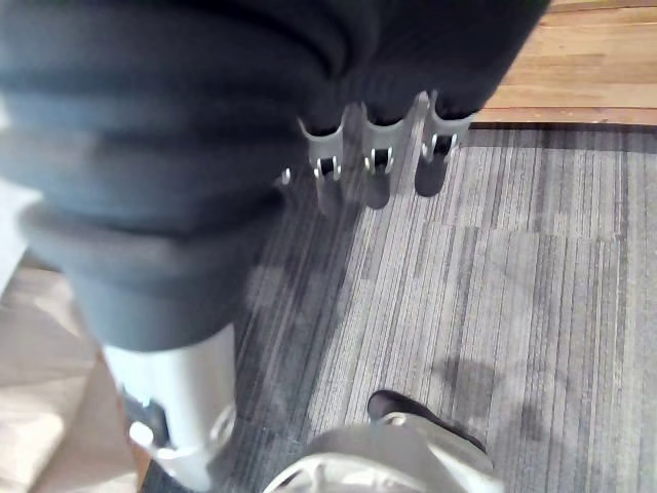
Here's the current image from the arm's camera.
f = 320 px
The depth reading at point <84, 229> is 73 millimeters.
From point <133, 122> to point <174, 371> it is 73 millimeters.
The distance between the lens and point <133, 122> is 59 millimeters.
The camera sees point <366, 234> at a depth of 701 millimeters.
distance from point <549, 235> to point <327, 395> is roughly 506 millimeters
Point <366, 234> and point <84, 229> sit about 652 millimeters from each other.
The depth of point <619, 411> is 487 millimeters.
